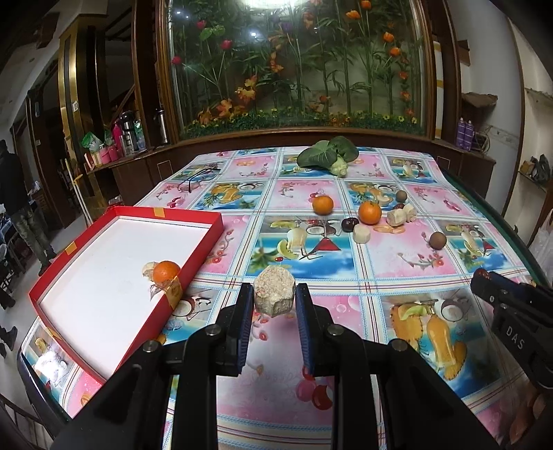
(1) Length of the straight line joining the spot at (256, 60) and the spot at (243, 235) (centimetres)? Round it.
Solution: Straight line: 130 cm.
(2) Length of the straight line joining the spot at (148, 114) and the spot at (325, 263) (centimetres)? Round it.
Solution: Straight line: 168 cm.
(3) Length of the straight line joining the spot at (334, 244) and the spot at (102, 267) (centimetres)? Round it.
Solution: Straight line: 33 cm.
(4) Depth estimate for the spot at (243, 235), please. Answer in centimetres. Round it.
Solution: 30 cm or so.
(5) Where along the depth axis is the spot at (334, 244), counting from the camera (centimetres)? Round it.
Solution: Its depth is about 27 cm.
